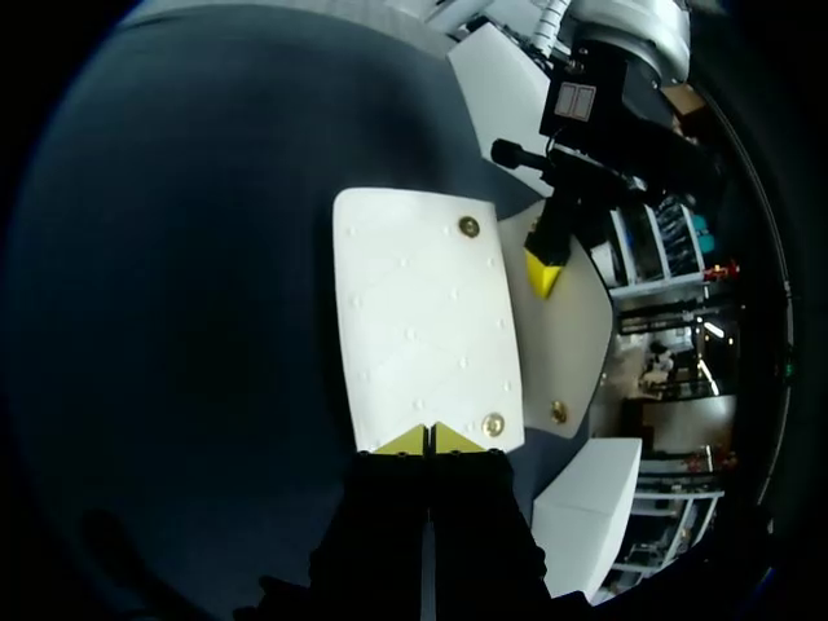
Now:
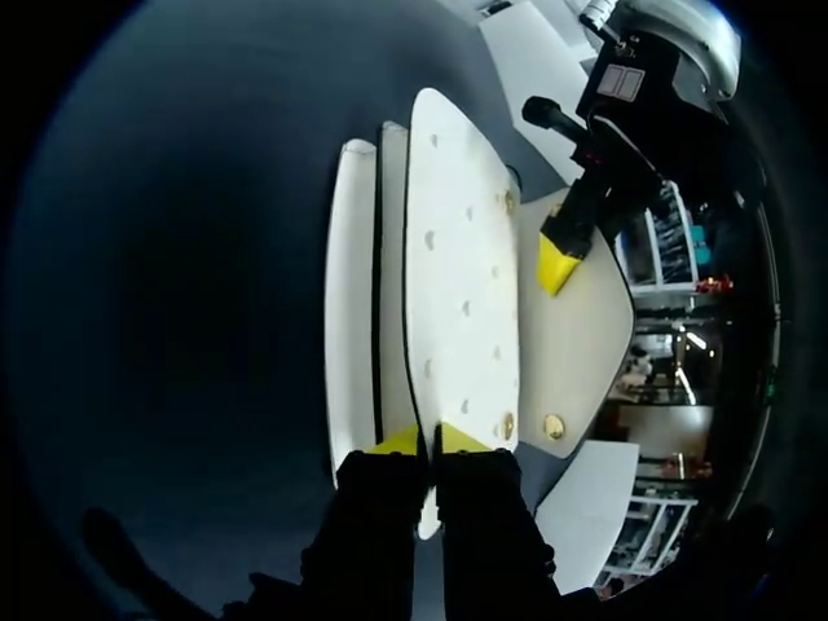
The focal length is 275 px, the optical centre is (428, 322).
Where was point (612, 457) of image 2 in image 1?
[612, 453]
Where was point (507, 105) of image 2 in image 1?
[475, 133]
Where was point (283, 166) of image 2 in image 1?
[282, 236]
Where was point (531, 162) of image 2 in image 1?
[503, 183]
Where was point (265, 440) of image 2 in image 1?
[282, 420]
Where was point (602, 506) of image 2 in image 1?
[602, 501]
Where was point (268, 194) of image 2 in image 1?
[274, 258]
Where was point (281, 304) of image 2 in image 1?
[290, 331]
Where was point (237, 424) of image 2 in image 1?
[263, 409]
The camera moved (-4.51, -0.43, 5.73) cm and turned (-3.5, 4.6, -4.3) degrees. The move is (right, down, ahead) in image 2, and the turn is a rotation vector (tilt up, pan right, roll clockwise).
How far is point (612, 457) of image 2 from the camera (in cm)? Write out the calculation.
Match in image 1: (612, 453)
Lens distortion: too large to triangulate
Estimated depth ≈ 43.1 cm
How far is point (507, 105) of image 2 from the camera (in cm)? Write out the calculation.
Match in image 1: (475, 133)
Lens distortion: too large to triangulate
Estimated depth ≈ 31.4 cm
